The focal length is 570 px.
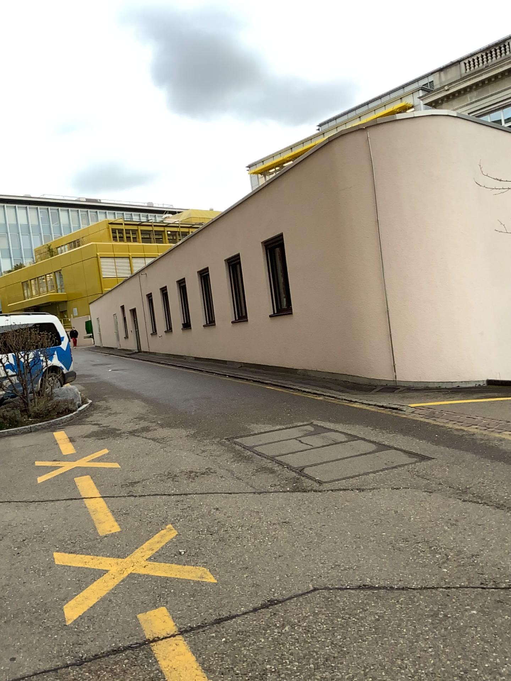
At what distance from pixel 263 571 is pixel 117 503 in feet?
5.69

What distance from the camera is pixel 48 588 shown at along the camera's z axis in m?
3.19

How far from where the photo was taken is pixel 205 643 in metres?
2.51

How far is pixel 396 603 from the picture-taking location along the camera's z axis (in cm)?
270

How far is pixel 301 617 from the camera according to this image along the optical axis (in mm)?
2662

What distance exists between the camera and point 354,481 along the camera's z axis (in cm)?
460

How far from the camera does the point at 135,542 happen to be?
12.3 ft

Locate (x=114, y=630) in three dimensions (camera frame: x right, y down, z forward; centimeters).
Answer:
(-66, 141, 267)

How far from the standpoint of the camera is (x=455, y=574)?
2938 mm

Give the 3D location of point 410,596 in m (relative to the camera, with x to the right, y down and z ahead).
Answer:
(0.76, 1.29, 2.76)

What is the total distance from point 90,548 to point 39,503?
45.6 inches

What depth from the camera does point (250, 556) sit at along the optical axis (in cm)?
337

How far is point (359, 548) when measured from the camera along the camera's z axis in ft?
11.0

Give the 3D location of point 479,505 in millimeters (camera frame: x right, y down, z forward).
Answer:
(1532, 1176, 3855)
